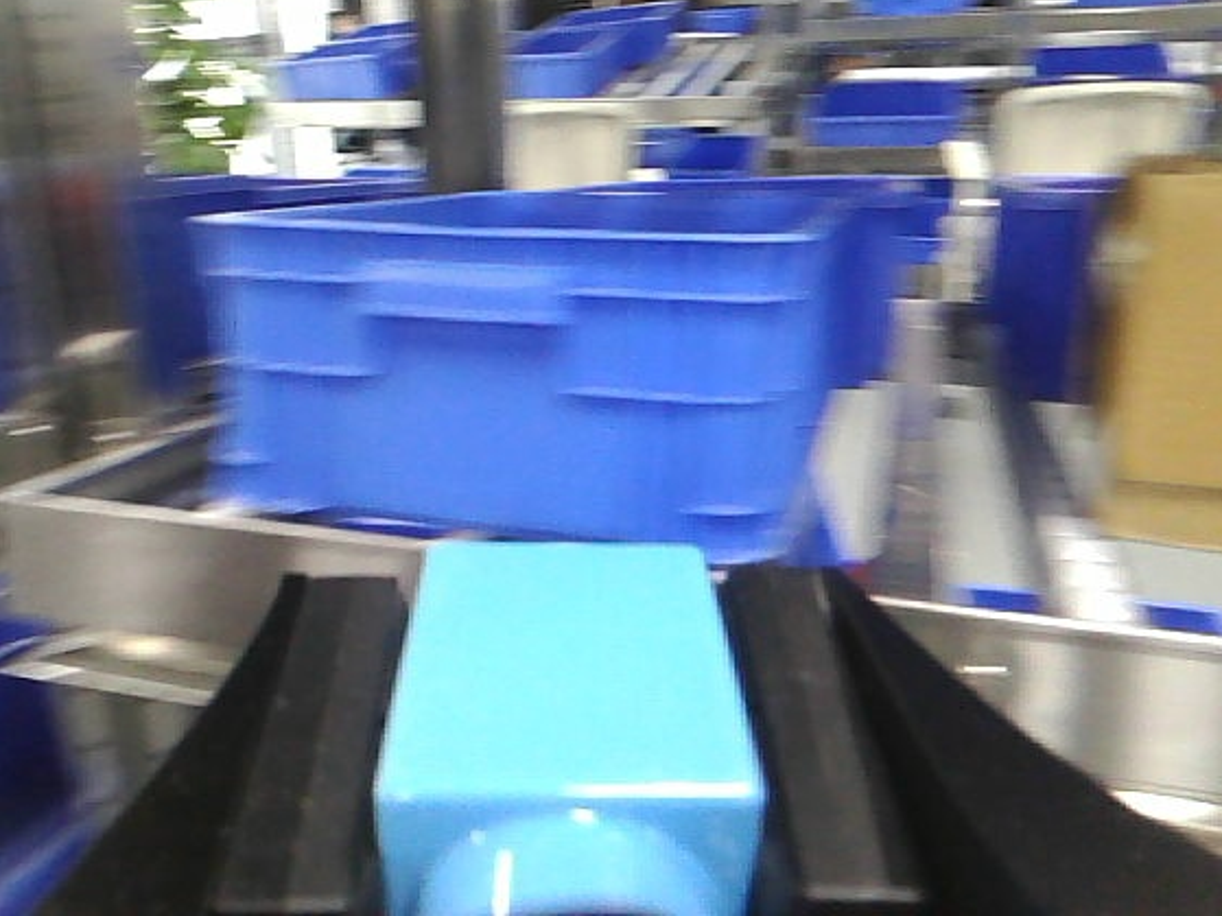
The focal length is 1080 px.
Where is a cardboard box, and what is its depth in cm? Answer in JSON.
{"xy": [1181, 337], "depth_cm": 50.4}
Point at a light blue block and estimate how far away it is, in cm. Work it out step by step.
Position in the image: (569, 707)
Edge pixels: (385, 727), (750, 727)
Size in pixels = 750 - 385 = 365 px
Actual size ≈ 2.8 cm
Distance from the camera = focal length · actual size / size in pixels = 1080 · 2.8 / 365 = 8.3 cm
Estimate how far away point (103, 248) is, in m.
0.661
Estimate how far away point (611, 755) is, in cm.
8.1
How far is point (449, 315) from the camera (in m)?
0.541
